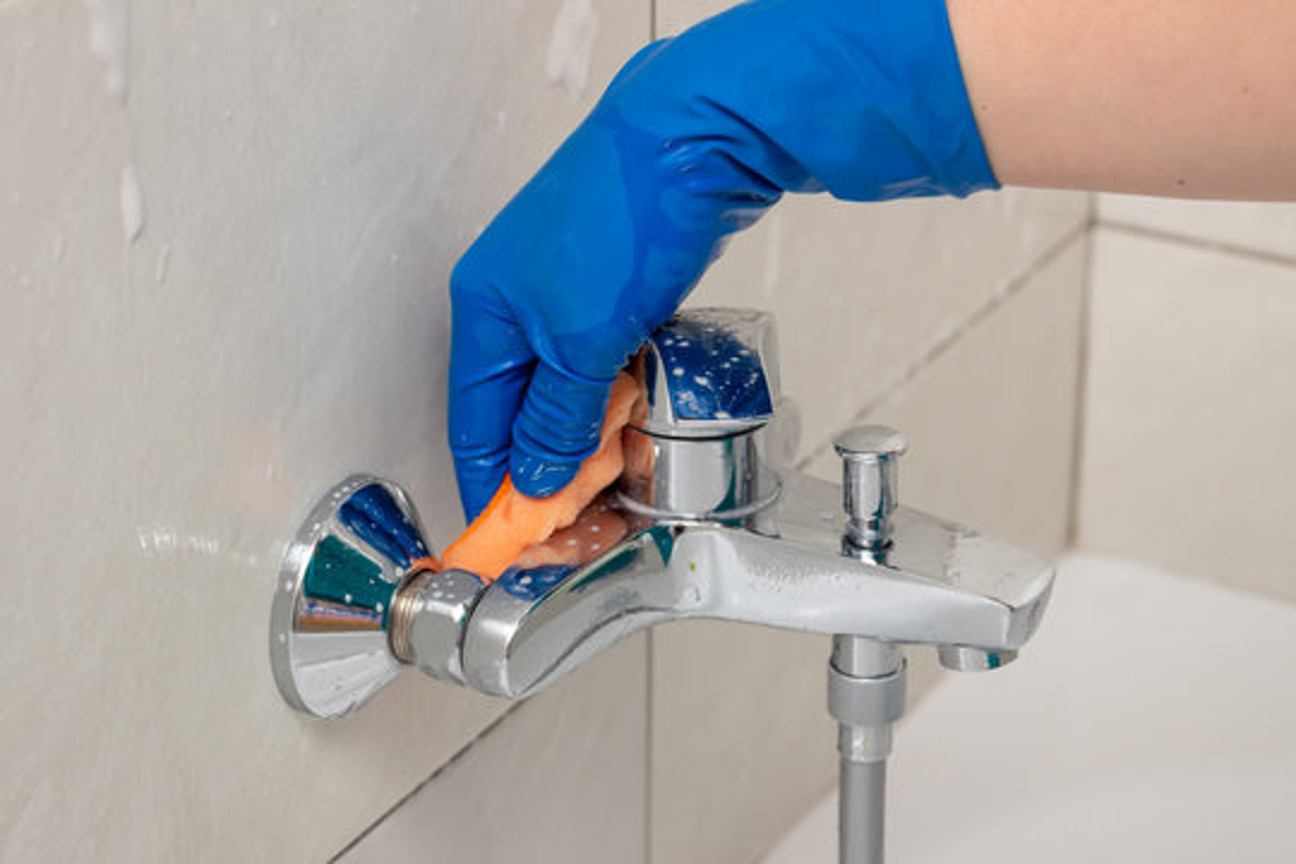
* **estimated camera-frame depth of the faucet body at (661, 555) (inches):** 32.2
